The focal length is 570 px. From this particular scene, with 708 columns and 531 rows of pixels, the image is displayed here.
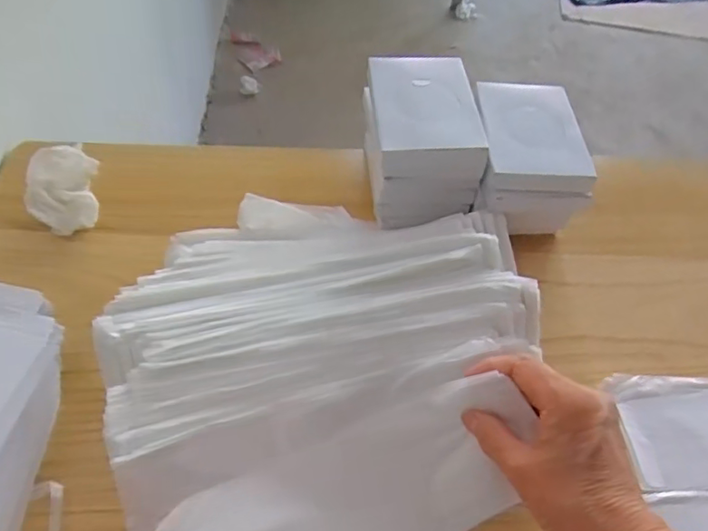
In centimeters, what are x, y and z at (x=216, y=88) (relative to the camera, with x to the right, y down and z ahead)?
(-32.5, -42.0, 136.5)

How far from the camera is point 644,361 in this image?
456mm

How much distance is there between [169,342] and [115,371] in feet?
0.134

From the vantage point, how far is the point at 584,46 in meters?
1.702

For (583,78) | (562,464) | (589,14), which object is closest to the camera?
(562,464)

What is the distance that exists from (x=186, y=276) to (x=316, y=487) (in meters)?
0.176

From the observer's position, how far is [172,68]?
3.694 ft

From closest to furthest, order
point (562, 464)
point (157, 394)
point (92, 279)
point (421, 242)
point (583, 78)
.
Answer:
point (562, 464)
point (157, 394)
point (421, 242)
point (92, 279)
point (583, 78)

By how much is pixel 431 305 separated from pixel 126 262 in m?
0.272

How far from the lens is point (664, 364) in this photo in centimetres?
45.2

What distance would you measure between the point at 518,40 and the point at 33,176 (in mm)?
1473

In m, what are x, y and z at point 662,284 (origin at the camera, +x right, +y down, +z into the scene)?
(0.277, 0.017, 0.498)

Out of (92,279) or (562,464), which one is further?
(92,279)

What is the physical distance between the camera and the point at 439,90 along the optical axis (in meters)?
0.473

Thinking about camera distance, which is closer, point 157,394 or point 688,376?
point 157,394

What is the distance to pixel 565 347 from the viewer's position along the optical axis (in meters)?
0.462

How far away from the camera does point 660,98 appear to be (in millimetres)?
1553

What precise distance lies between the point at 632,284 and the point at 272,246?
31.7cm

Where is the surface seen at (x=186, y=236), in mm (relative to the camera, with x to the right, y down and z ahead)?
(-139, -24, 480)

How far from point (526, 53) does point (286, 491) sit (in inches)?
60.89

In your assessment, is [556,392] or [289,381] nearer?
[556,392]

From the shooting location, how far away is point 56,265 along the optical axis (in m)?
0.475

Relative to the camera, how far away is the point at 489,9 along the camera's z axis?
1734 mm
